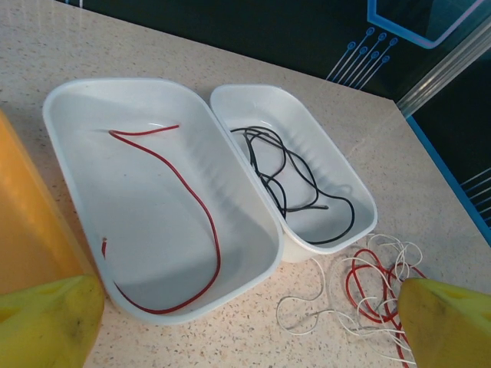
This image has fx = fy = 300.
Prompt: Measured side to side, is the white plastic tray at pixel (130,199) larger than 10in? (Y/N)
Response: N.

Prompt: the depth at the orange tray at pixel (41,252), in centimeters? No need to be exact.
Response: Approx. 24cm.

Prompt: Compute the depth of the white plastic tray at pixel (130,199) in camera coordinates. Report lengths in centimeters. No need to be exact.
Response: Approx. 31cm.

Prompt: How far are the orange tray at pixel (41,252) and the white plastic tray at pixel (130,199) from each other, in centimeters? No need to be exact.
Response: Approx. 9cm.

